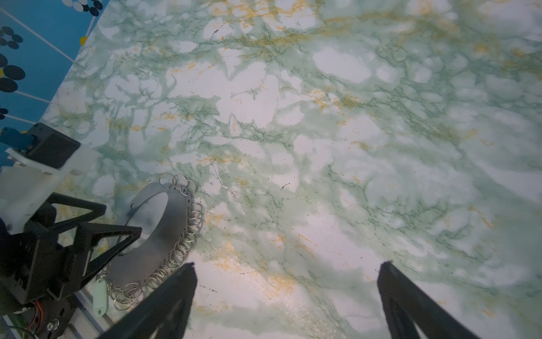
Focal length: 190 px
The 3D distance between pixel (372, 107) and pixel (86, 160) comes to 13 inches.
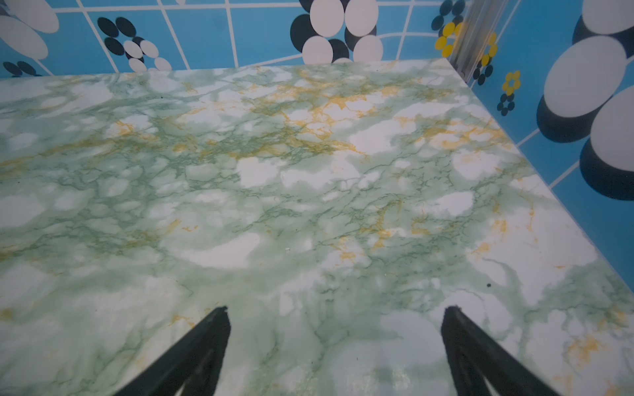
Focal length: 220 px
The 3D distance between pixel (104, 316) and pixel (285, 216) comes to 6 inches.
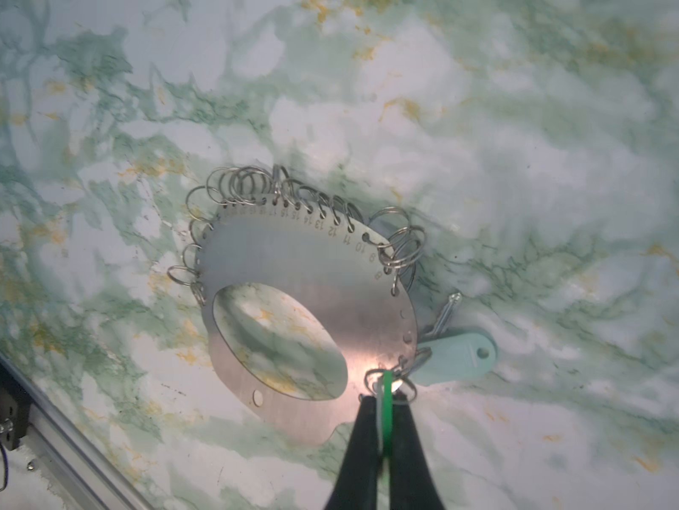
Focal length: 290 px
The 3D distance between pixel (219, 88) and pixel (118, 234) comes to 6 inches.
